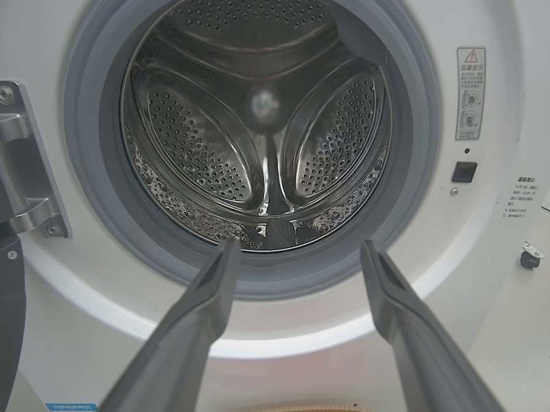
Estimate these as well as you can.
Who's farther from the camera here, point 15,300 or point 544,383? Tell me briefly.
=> I'd go with point 544,383.
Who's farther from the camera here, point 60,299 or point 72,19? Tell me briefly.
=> I'd go with point 60,299.
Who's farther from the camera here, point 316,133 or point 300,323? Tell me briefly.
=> I'd go with point 316,133.
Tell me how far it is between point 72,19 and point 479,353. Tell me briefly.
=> Approximately 833 millimeters.
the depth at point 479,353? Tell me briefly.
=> Looks like 595 millimeters.
